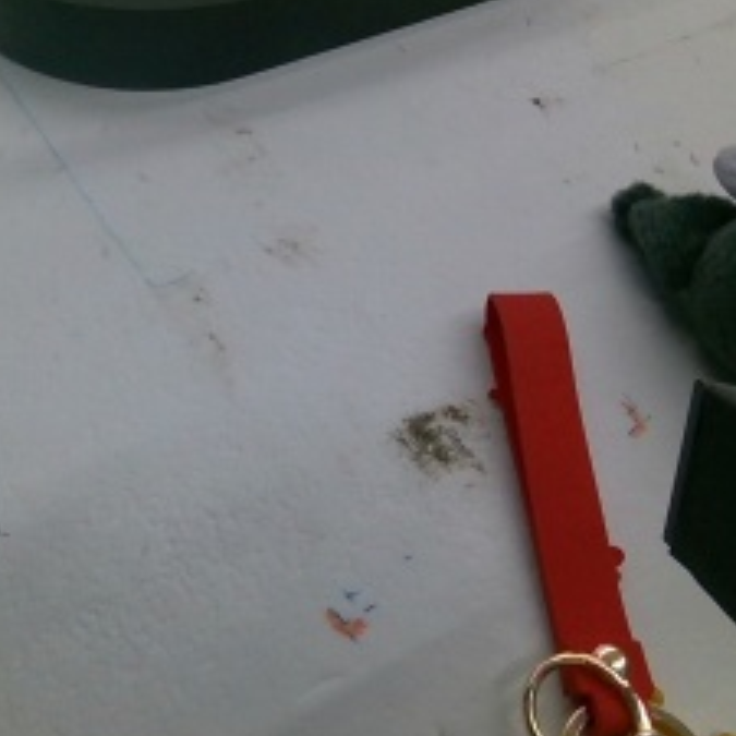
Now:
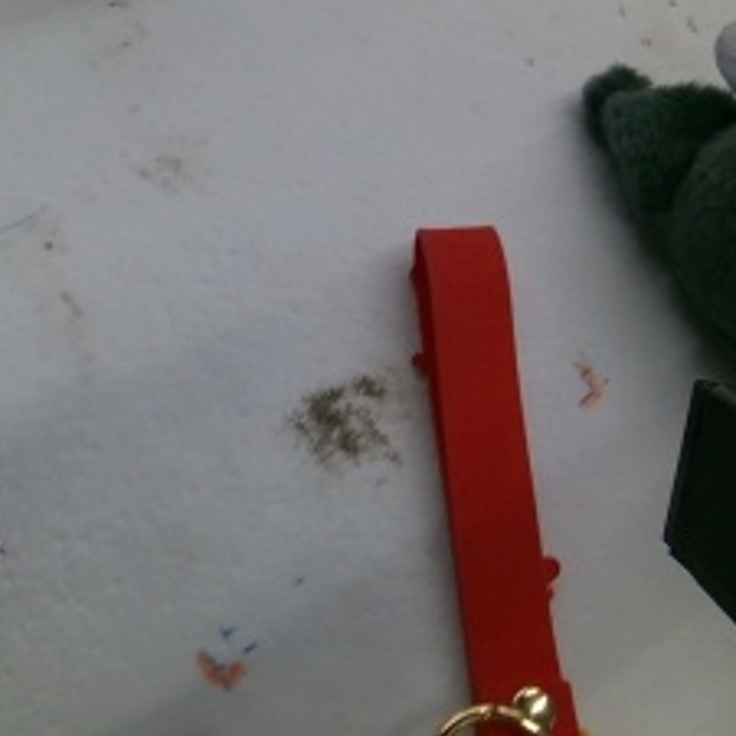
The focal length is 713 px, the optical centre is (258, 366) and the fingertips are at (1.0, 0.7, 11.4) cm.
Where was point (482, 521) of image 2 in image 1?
[556, 515]
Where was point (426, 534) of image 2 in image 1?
[510, 527]
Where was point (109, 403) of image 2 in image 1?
[248, 416]
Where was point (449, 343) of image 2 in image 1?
[521, 376]
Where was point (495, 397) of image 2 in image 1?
[560, 418]
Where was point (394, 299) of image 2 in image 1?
[471, 349]
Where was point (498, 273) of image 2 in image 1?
[557, 326]
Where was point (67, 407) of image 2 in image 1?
[214, 417]
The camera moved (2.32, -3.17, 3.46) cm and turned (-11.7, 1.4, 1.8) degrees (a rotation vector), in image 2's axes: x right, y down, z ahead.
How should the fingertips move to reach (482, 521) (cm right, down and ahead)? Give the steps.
In image 1: (556, 515)
Lens distortion: small
Corrected for the turn = (556, 515) rotated by (11.7, -1.4, -1.8) degrees = (532, 358)
Shift in y = 358 - 521 = -163 px
Pixels from centre = 358 - 366 = -8 px
Depth = (focal length · move down - pixels from centre · move ahead) / shift = (713 · (-3.17) - (-8) · 3.46) / (-163) = (-2260.21 - (-27.68)) / (-163) = -2232.53 / (-163) = 13.7 cm
Right of the camera = (x - centre x) · depth / focal length = (482 - 258) · 13.7 / 713 = 4.3 cm
Down from the camera = (y - centre y) · depth / focal length = (521 - 366) · 13.7 / 713 = 3.0 cm
Offset = (right, down, depth) - fingertips = (4.3, 3.0, 13.7) - (1.0, 0.7, 11.4) = (3.3, 2.3, 2.3) cm
Between the fingers? no
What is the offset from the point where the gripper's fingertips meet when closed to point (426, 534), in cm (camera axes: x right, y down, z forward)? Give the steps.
In image 1: (510, 527)
Lens distortion: small
Corrected for the turn = (510, 527) rotated by (11.7, -1.4, -1.8) degrees = (487, 371)
Shift in y = 371 - 534 = -163 px
Pixels from centre = 371 - 366 = 5 px
Depth = (focal length · move down - pixels from centre · move ahead) / shift = (713 · (-3.17) - 5 · 3.46) / (-163) = (-2260.21 - 17.3) / (-163) = -2277.51 / (-163) = 14.0 cm
Right of the camera = (x - centre x) · depth / focal length = (426 - 258) · 14.0 / 713 = 3.3 cm
Down from the camera = (y - centre y) · depth / focal length = (534 - 366) · 14.0 / 713 = 3.3 cm
Offset = (right, down, depth) - fingertips = (3.3, 3.3, 14.0) - (1.0, 0.7, 11.4) = (2.3, 2.6, 2.6) cm
Between the fingers? no
